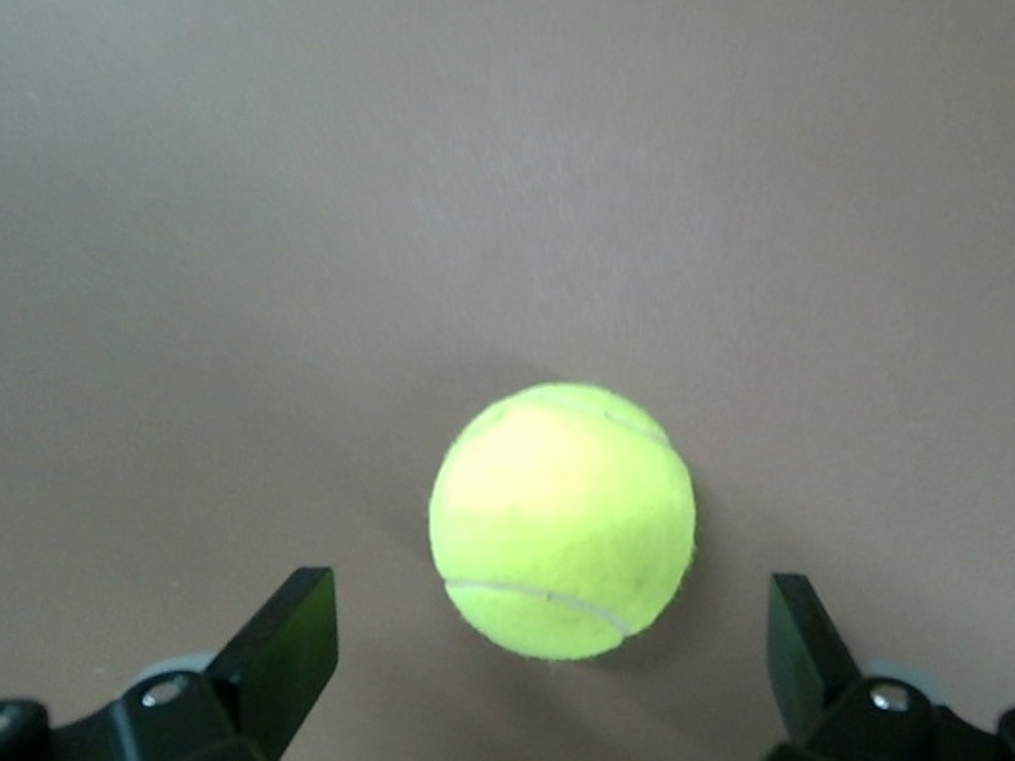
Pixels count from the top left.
From the image, the width of the tennis ball at (561, 509) is estimated at 6.9 cm.
The camera depth at the tennis ball at (561, 509) is 17.9 cm.
